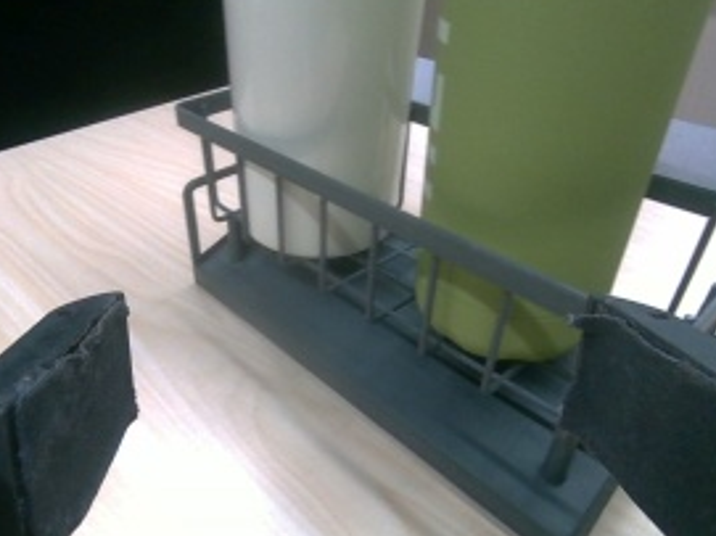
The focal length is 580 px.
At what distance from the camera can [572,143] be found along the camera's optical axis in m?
0.160

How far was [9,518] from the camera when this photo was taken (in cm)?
6.1

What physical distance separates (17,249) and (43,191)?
0.263 feet

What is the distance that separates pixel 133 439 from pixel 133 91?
569mm

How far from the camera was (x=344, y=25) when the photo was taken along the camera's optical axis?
0.208 metres

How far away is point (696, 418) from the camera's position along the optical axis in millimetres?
75

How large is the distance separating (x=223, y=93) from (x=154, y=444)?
0.168 meters

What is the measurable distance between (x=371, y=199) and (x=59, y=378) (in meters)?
0.142

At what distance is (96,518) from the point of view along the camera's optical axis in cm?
20.3

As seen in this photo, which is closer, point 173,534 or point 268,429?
point 173,534

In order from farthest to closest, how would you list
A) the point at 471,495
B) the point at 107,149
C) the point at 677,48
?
the point at 107,149 → the point at 471,495 → the point at 677,48

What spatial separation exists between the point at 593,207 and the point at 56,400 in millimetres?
150

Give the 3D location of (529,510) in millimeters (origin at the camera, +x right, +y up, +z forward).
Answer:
(59, -84, 204)

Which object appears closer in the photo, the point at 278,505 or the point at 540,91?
the point at 540,91

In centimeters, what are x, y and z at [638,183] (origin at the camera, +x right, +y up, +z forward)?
(8.0, 2.4, 17.4)

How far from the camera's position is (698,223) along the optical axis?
405 millimetres

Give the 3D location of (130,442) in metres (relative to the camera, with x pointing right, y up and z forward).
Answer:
(-0.096, -0.074, 0.232)

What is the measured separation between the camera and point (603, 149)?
0.161m

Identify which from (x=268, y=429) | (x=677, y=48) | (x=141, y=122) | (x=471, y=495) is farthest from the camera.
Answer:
(x=141, y=122)

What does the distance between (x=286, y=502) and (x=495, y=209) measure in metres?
0.131

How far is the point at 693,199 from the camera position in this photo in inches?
8.43

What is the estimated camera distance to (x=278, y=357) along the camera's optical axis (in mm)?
278

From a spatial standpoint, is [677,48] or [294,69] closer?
[677,48]
